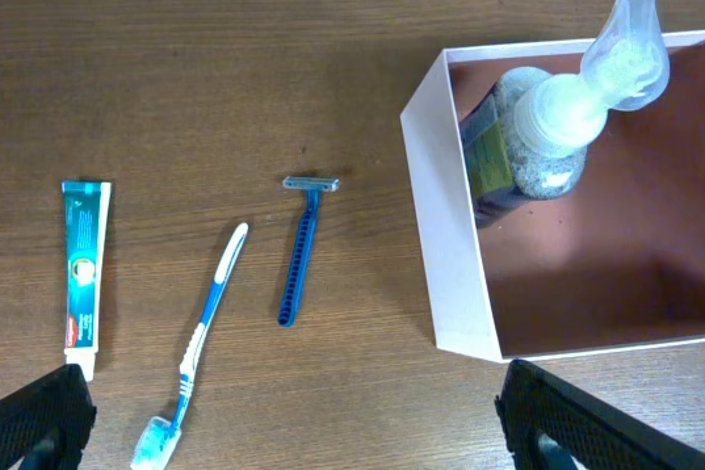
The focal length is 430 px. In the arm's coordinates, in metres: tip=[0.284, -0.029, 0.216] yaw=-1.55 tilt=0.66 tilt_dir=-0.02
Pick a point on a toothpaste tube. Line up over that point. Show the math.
Toothpaste tube: at (85, 193)
Where the gripper would land: (286, 341)
Error right in the image: about -0.152 m
Error up in the image: about 0.106 m
Image right, in the arm's axes = (cos(yaw), sin(yaw)) = (cos(-1.55), sin(-1.55)) = (0.021, -1.000)
Image up, in the arm's axes = (-sin(yaw), cos(yaw)) = (1.000, 0.021)
Move = error right * image right + error up * image up = -0.152 * (0.021, -1.000) + 0.106 * (1.000, 0.021) = (0.103, 0.154) m
New position = tip + move = (0.284, -0.029) + (0.103, 0.154) = (0.387, 0.125) m
Distance to move = sqrt(0.103^2 + 0.154^2) = 0.185 m
Lined up to begin with (within 0.02 m)? 0.185 >= 0.02, so no
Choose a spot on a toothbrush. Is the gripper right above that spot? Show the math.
Toothbrush: at (162, 432)
Where the gripper would land: (286, 341)
Error right in the image: about -0.083 m
Error up in the image: about -0.062 m
Image right, in the arm's axes = (cos(yaw), sin(yaw)) = (cos(-1.55), sin(-1.55)) = (0.021, -1.000)
Image up, in the arm's axes = (-sin(yaw), cos(yaw)) = (1.000, 0.021)
Move = error right * image right + error up * image up = -0.083 * (0.021, -1.000) + (-0.062) * (1.000, 0.021) = (-0.064, 0.082) m
New position = tip + move = (0.284, -0.029) + (-0.064, 0.082) = (0.220, 0.053) m
Distance to move = sqrt((-0.064)^2 + 0.082^2) = 0.104 m
Lined up (within 0.02 m)? 0.104 >= 0.02, so no
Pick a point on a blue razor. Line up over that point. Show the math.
Blue razor: at (314, 185)
Where the gripper would land: (286, 341)
Error right in the image: about 0.019 m
Error up in the image: about 0.117 m
Image right, in the arm's axes = (cos(yaw), sin(yaw)) = (cos(-1.55), sin(-1.55)) = (0.021, -1.000)
Image up, in the arm's axes = (-sin(yaw), cos(yaw)) = (1.000, 0.021)
Move = error right * image right + error up * image up = 0.019 * (0.021, -1.000) + 0.117 * (1.000, 0.021) = (0.117, -0.017) m
New position = tip + move = (0.284, -0.029) + (0.117, -0.017) = (0.401, -0.046) m
Distance to move = sqrt(0.117^2 + (-0.017)^2) = 0.118 m
Lined up to begin with (within 0.02 m)? 0.118 >= 0.02, so no
